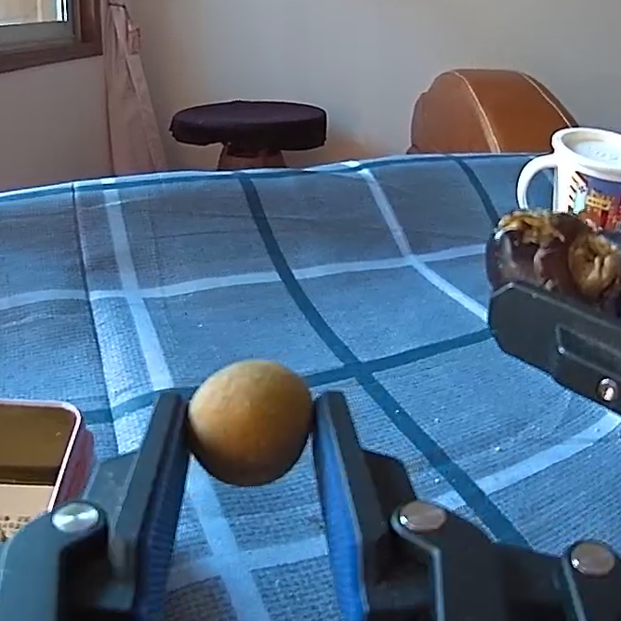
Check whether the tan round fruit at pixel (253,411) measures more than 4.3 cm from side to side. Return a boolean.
False
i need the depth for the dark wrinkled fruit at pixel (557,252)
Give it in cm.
Approximately 13 cm.
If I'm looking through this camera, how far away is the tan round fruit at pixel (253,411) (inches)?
Approximately 4 in.
